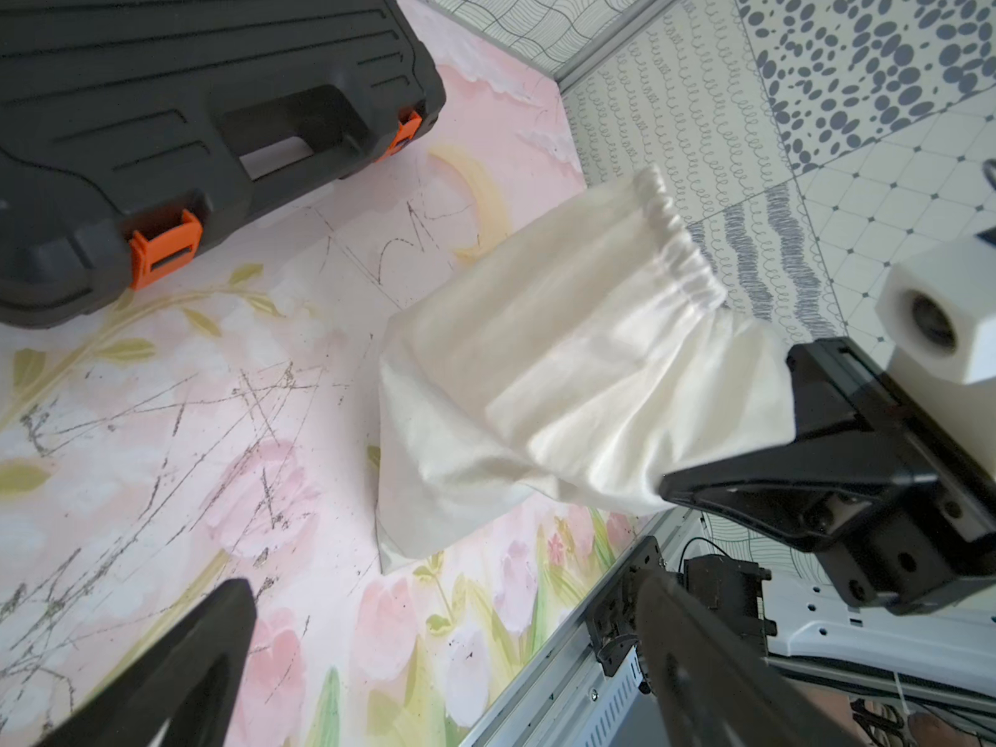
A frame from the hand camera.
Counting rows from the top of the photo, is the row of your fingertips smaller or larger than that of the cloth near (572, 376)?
Larger.
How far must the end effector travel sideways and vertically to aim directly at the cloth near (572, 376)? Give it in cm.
Right 5.5 centimetres, up 0.0 centimetres.
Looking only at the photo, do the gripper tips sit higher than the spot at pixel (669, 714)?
Yes.
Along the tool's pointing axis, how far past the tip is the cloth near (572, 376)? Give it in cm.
Approximately 9.9 centimetres.
